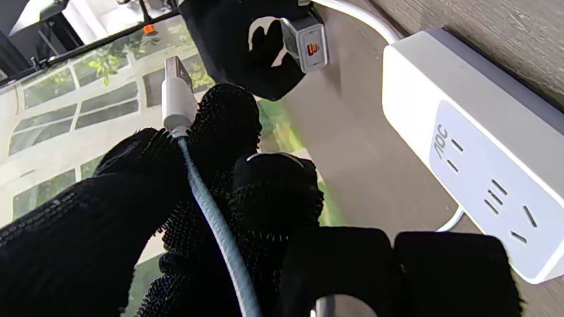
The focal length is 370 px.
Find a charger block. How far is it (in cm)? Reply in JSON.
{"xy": [550, 191], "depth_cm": 10.9}
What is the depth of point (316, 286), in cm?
6.1
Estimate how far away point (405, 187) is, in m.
0.289
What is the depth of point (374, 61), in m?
0.261
